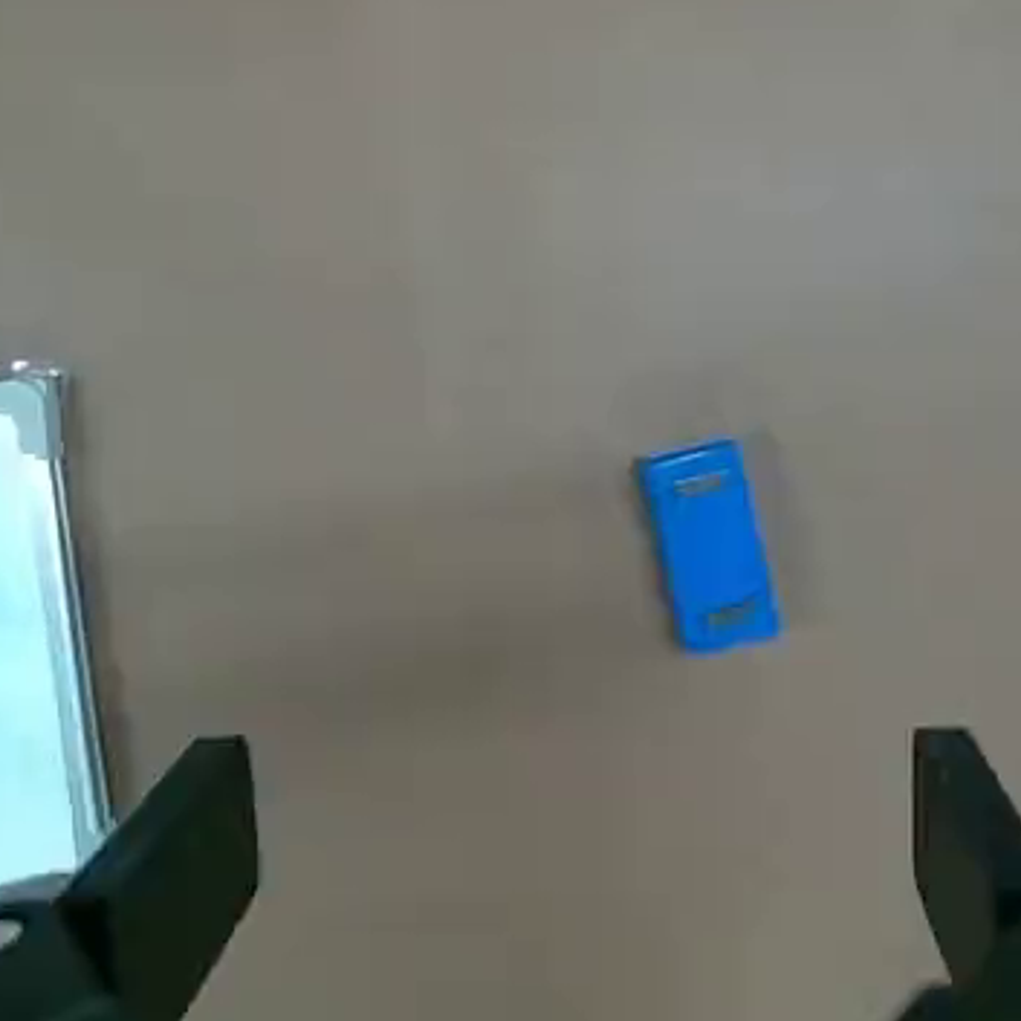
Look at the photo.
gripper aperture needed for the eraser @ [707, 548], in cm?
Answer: 5.7
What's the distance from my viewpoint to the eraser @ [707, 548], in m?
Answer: 0.598
